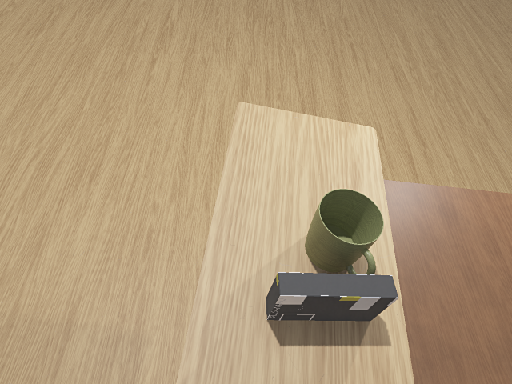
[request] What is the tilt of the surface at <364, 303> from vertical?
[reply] around 0 deg
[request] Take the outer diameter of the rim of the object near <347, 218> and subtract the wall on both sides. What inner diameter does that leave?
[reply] around 8.9 cm
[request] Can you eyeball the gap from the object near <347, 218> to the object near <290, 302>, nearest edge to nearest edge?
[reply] around 0.7 cm
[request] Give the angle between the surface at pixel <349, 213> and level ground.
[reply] around 87 deg
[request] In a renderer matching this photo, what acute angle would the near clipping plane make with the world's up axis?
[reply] around 51 deg
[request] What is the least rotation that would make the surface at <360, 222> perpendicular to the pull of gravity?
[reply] around 87 deg
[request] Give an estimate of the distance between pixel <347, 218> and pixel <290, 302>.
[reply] around 18.6 cm
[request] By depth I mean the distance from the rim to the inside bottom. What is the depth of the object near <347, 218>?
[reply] around 8.8 cm
